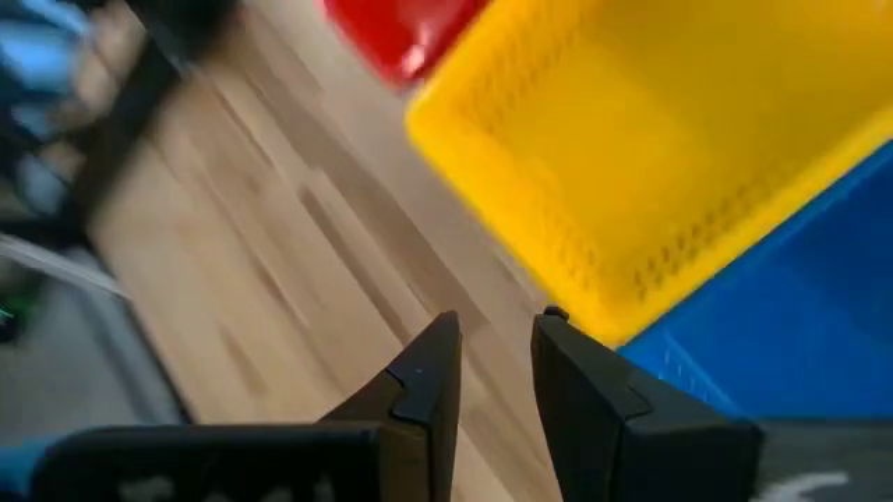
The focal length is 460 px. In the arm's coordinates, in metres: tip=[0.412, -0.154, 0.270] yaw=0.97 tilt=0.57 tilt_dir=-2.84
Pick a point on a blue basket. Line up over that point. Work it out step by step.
Blue basket: pixel (773, 343)
Spot straight below the gripper: (623, 272)
Gap right in the image: about 0.074 m
Gap up in the image: about -0.020 m
Image right, in the arm's axes = (cos(yaw), sin(yaw)) = (cos(0.97), sin(0.97)) = (0.565, 0.825)
Image up, in the arm's axes = (-sin(yaw), cos(yaw)) = (-0.825, 0.565)
Move = gap right * image right + gap up * image up = 0.074 * (0.565, 0.825) + (-0.020) * (-0.825, 0.565) = (0.058, 0.050) m
Target = tip + move = (0.412, -0.154) + (0.058, 0.050) = (0.470, -0.104) m
Length of the move = sqrt(0.058^2 + 0.050^2) = 0.077 m
Already lined up (within 0.02 m)? 0.077 >= 0.02, so no
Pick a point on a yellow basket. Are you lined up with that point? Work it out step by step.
Yellow basket: pixel (636, 126)
Spot straight below the gripper: (623, 272)
Gap right in the image: about 0.022 m
Gap up in the image: about 0.072 m
Image right, in the arm's axes = (cos(yaw), sin(yaw)) = (cos(0.97), sin(0.97)) = (0.565, 0.825)
Image up, in the arm's axes = (-sin(yaw), cos(yaw)) = (-0.825, 0.565)
Move = gap right * image right + gap up * image up = 0.022 * (0.565, 0.825) + 0.072 * (-0.825, 0.565) = (-0.047, 0.059) m
Target = tip + move = (0.412, -0.154) + (-0.047, 0.059) = (0.365, -0.095) m
Length of the move = sqrt((-0.047)^2 + 0.059^2) = 0.075 m
Lined up (within 0.02 m)? 0.075 >= 0.02, so no
